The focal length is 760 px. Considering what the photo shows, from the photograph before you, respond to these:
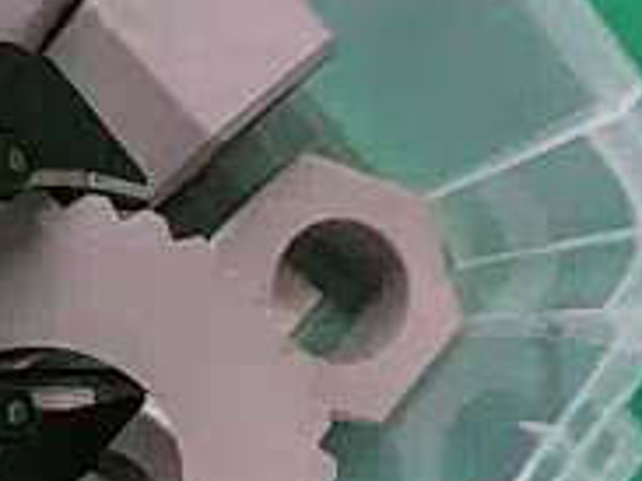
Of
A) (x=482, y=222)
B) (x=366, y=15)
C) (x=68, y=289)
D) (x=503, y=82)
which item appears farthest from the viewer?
(x=482, y=222)

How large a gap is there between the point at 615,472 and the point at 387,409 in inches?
3.44

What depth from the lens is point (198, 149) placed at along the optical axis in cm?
22.0

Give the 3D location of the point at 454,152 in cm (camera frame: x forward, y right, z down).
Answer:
(28.4, 5.1, -3.3)

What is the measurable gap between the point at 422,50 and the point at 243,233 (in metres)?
0.085

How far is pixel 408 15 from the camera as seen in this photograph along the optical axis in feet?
0.819

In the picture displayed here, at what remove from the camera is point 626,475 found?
0.646ft

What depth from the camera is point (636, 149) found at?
0.213 metres

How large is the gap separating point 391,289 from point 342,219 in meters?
0.035

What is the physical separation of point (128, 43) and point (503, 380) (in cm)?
14.4

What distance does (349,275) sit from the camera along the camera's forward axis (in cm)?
31.5

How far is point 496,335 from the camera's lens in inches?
10.15

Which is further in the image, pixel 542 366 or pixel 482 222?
pixel 482 222

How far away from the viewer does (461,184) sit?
29.3 centimetres

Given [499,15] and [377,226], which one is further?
[377,226]

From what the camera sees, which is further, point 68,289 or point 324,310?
point 324,310

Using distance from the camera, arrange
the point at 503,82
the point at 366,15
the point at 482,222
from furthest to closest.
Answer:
1. the point at 482,222
2. the point at 366,15
3. the point at 503,82

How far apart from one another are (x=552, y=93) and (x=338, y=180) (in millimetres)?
80

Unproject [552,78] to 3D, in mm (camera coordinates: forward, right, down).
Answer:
(222, 69, -49)

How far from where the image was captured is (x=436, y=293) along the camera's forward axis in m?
0.275

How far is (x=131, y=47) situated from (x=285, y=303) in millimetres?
123

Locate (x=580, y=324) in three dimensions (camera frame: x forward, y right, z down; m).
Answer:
(0.220, 0.079, 0.025)

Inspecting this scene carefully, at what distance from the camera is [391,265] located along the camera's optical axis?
0.280m
